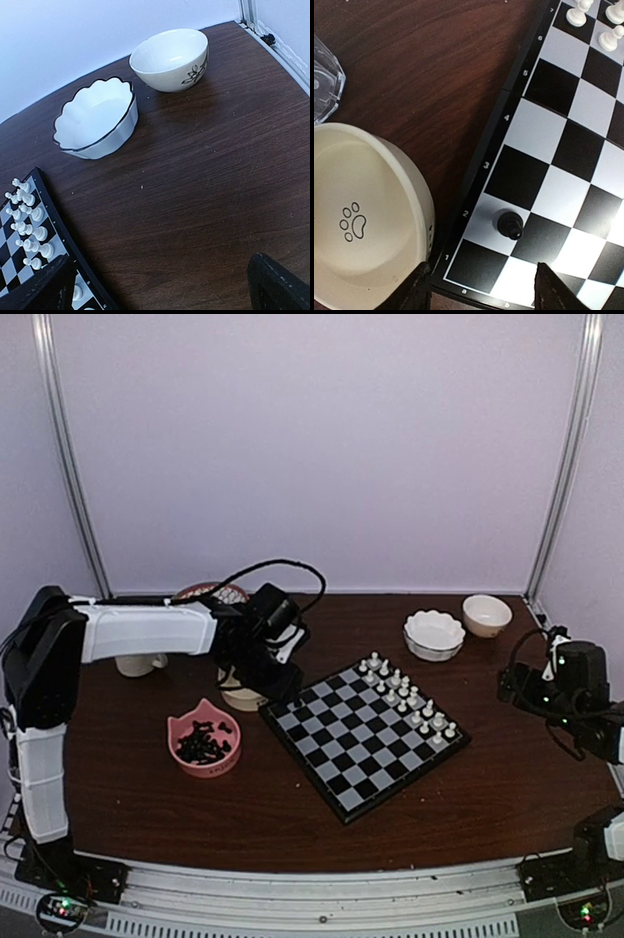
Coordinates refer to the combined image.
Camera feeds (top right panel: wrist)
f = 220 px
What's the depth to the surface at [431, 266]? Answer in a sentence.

The estimated depth of the surface at [431, 266] from the camera is 0.127 meters.

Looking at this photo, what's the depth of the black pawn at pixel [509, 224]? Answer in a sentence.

In camera coordinates, the black pawn at pixel [509, 224] has a depth of 0.119 meters.

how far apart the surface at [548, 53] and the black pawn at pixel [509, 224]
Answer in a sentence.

From the surface at [548, 53] to the black pawn at pixel [509, 224] it is 0.115 meters.

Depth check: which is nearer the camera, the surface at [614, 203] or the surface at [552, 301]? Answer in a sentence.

Depth-wise, of the surface at [614, 203] and the surface at [552, 301], the nearer is the surface at [552, 301].

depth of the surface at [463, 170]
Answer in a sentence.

The surface at [463, 170] is at a depth of 0.145 meters.

